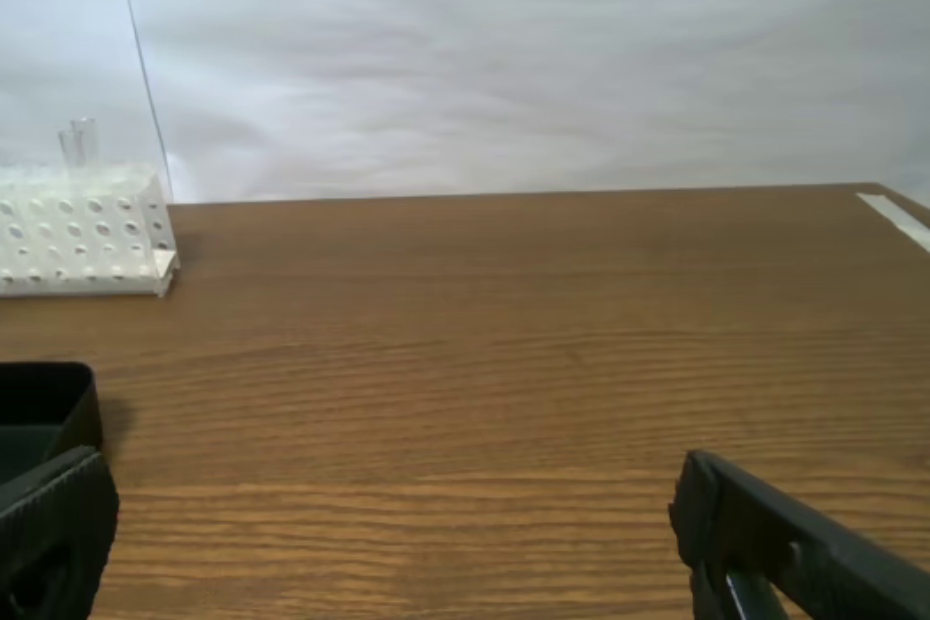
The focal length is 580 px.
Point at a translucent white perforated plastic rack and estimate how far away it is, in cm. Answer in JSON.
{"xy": [27, 231], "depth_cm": 43.9}
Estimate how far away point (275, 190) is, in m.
0.629
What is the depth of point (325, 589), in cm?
26.3
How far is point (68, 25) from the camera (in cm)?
52.9
